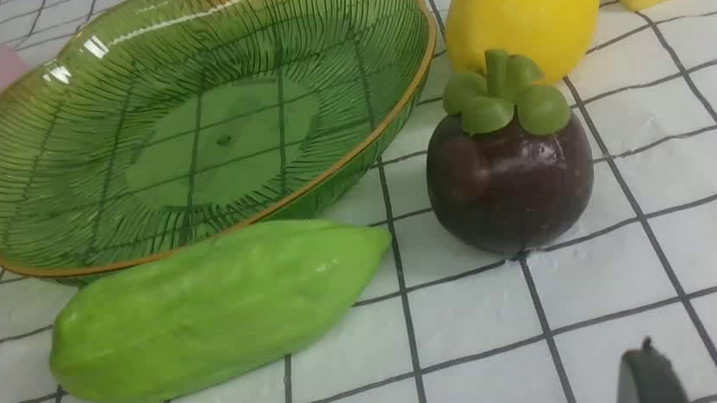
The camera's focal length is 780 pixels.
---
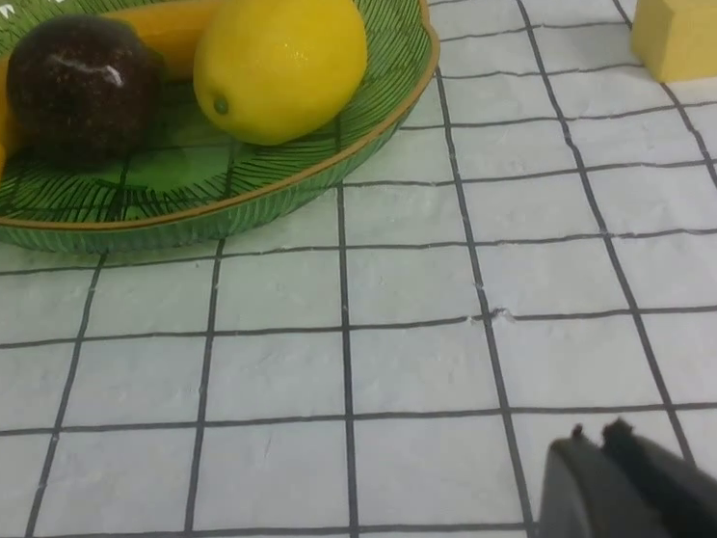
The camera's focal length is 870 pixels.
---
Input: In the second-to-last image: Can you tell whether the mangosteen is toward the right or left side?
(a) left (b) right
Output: b
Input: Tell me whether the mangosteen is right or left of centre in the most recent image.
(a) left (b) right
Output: a
